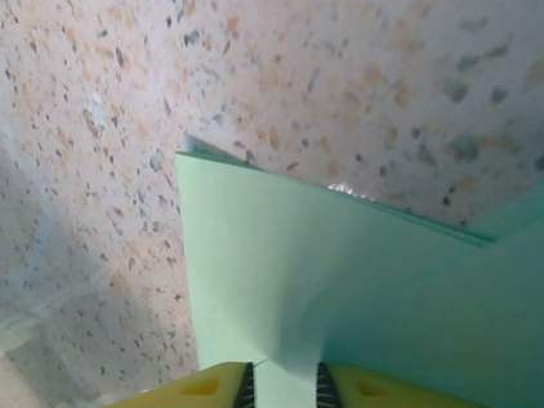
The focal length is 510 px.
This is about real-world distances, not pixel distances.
Distance (the point at (245, 167), the point at (107, 143)) ... 4.3 cm
measured depth of the point at (107, 143) ... 11.4 cm
camera range gap the point at (30, 397) over the point at (533, 119) ... 19.5 cm
real distance the point at (30, 397) to the point at (456, 174) ... 25.5 cm
range to the point at (370, 255) ... 7.5 cm
